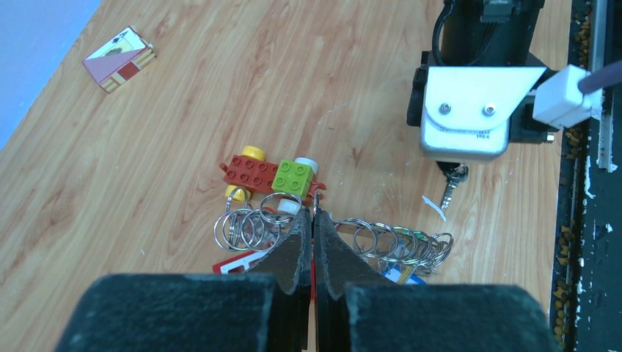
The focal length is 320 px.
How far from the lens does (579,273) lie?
0.925ft

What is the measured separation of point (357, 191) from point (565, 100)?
0.753ft

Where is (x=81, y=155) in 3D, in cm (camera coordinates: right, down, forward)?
(-32.0, -3.3, 42.8)

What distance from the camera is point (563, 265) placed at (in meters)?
0.294

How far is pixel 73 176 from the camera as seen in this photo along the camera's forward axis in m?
0.417

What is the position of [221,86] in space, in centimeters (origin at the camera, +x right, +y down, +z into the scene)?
(-12.9, -12.5, 42.8)

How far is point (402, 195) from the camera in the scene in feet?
1.095

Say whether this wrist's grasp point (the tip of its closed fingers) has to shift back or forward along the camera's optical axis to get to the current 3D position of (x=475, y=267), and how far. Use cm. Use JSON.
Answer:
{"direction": "forward", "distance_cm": 14.8}

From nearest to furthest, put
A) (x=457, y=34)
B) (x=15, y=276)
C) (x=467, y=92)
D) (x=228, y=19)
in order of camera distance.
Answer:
(x=467, y=92) < (x=457, y=34) < (x=15, y=276) < (x=228, y=19)

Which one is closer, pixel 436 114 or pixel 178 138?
pixel 436 114

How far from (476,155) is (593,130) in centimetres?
26.9

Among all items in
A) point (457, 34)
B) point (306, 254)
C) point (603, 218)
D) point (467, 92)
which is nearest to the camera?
point (306, 254)

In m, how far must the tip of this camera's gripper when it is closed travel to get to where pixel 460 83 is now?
0.098

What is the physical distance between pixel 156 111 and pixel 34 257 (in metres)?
0.230

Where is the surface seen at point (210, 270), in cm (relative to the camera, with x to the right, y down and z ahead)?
(-11.5, 9.9, 34.0)

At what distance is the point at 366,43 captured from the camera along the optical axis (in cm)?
41.3

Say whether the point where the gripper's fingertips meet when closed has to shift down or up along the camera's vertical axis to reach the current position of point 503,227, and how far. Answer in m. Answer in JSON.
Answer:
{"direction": "down", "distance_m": 0.030}

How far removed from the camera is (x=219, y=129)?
40.4 centimetres

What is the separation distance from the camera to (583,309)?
272mm

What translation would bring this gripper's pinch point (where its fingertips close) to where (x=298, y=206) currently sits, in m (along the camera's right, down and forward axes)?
(-0.017, 0.010, 0.173)

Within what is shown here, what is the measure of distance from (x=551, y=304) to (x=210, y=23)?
0.544m

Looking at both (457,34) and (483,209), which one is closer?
(457,34)

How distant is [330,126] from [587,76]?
0.271 metres

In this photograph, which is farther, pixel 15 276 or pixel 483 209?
pixel 15 276

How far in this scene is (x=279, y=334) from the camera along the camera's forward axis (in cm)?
3.9

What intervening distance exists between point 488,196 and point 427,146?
0.198m

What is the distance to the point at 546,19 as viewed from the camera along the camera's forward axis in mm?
381
